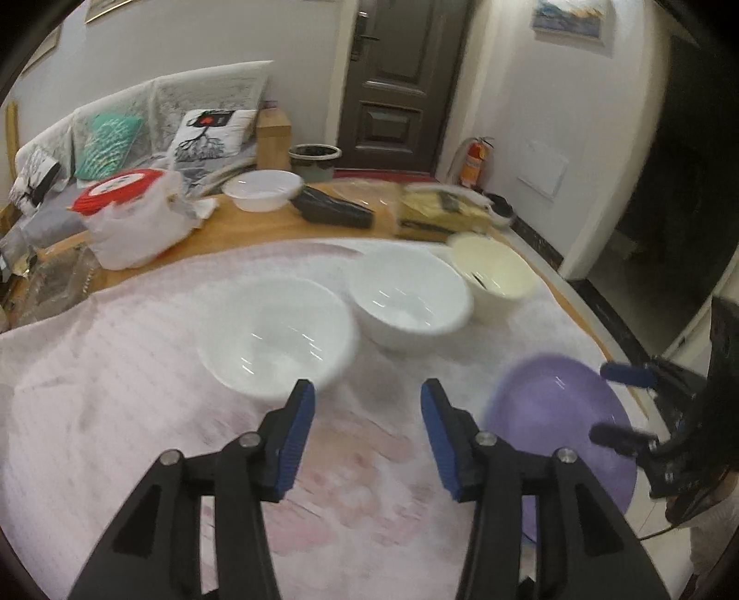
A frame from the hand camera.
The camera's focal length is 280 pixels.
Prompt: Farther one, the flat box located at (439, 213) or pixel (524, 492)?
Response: the flat box located at (439, 213)

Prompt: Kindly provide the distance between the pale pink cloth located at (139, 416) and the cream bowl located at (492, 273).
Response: 440 mm

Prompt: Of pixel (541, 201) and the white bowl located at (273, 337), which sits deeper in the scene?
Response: pixel (541, 201)

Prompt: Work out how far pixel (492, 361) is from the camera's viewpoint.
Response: 287 mm

